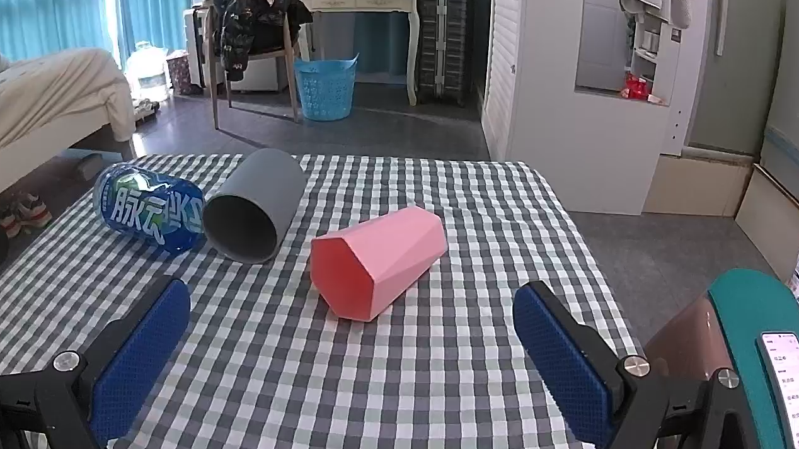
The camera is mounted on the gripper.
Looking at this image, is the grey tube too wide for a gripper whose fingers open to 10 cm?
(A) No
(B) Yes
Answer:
A
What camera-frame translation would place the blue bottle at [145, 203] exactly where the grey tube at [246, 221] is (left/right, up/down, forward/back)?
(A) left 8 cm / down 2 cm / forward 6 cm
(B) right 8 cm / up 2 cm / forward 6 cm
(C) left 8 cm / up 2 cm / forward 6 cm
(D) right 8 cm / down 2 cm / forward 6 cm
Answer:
D
